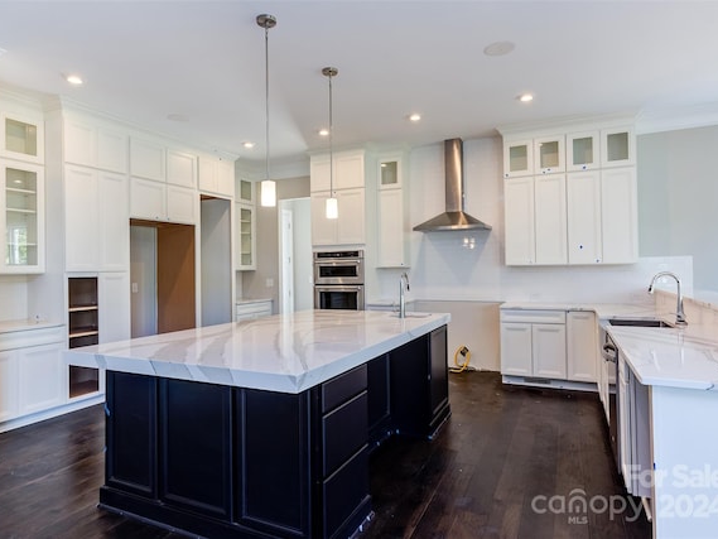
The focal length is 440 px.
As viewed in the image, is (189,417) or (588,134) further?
(588,134)

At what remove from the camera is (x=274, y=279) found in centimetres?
673

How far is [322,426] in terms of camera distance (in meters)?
1.97

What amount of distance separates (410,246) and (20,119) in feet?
14.0

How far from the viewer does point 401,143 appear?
5.52m

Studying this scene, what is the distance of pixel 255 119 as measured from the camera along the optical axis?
4559 millimetres

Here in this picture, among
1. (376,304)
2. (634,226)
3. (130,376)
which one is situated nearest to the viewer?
(130,376)

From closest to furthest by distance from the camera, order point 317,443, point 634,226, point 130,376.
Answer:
1. point 317,443
2. point 130,376
3. point 634,226

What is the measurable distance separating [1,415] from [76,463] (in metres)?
1.08

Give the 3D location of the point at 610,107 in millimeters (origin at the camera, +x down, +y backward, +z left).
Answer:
(-1583, -4383, -2459)

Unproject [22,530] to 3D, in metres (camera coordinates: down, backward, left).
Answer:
(1.31, -2.18, 1.69)

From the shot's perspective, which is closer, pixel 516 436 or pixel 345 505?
pixel 345 505

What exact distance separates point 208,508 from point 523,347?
365cm

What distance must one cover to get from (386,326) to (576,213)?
2.89 meters

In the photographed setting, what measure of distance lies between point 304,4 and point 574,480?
3244 mm

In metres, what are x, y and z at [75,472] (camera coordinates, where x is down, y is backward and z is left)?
(1.31, -2.83, 1.84)

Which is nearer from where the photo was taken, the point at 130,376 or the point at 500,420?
the point at 130,376

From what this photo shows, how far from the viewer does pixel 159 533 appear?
7.10 feet

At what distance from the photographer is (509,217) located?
5029mm

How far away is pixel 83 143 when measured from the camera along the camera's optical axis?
4.10 meters

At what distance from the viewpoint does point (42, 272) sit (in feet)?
13.1

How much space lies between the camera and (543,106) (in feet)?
14.2

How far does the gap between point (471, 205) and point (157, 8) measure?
3.98 m
